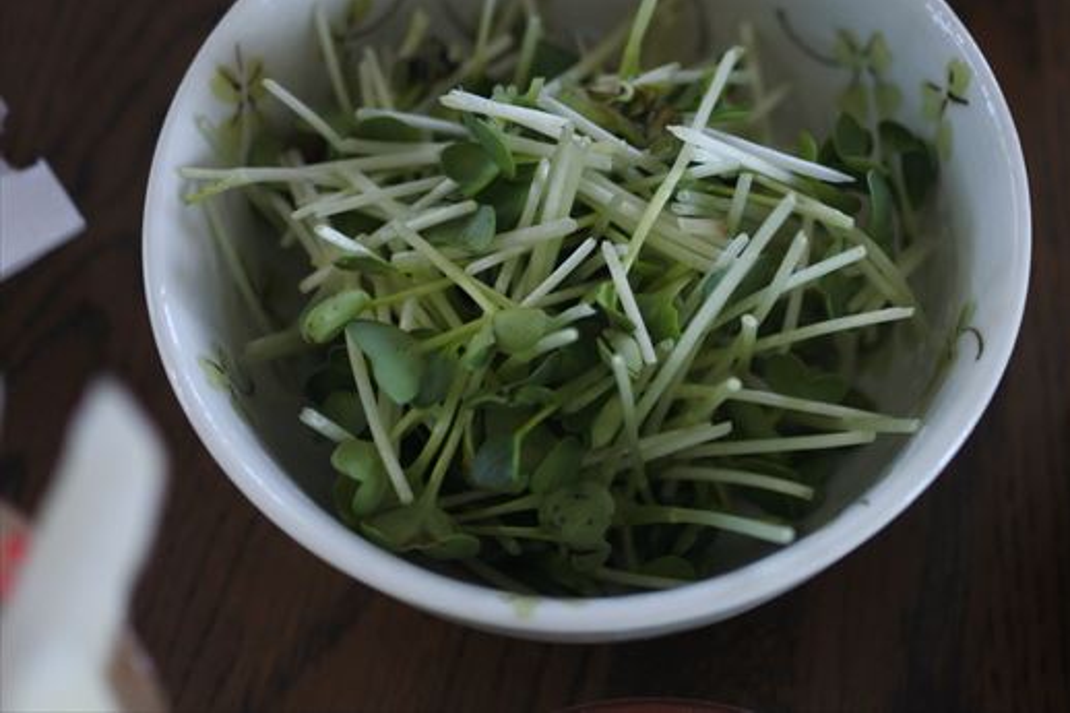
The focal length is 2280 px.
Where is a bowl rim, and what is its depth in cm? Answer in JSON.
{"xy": [558, 608], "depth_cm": 30.6}
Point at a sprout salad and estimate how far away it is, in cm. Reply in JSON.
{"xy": [567, 288], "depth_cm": 33.7}
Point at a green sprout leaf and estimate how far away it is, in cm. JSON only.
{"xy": [389, 358], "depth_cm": 32.5}
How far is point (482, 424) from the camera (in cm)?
33.3
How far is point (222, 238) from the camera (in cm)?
34.7
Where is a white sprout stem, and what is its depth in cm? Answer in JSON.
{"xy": [315, 168], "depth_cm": 35.1}
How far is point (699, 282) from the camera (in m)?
0.336
